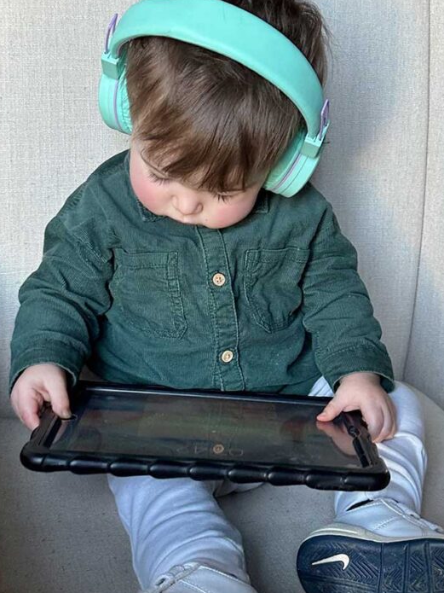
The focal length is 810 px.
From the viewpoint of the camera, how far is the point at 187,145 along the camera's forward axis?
0.65 metres

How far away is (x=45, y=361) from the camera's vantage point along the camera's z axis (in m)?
0.74

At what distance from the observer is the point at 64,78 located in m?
0.85

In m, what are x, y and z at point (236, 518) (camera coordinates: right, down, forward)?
(0.01, 0.20, 0.75)

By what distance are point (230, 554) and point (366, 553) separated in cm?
11

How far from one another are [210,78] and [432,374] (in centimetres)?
54

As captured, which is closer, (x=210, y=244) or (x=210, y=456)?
(x=210, y=456)

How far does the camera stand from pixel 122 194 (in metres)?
0.80

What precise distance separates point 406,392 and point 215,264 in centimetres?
24

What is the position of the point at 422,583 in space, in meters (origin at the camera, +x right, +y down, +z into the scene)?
(0.15, 0.22, 0.63)

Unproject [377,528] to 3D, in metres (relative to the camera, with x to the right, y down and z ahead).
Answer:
(0.13, 0.19, 0.69)

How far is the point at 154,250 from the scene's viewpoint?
799mm

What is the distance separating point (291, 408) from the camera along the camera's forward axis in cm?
72

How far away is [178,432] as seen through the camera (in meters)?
0.65

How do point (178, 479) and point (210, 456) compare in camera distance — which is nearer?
point (210, 456)

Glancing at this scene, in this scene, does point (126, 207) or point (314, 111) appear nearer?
point (314, 111)

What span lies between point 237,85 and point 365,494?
37 centimetres

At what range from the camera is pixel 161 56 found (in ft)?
2.15

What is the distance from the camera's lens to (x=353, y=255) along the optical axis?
871 millimetres

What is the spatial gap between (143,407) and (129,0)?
1.44 ft

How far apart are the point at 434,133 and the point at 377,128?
0.08 metres
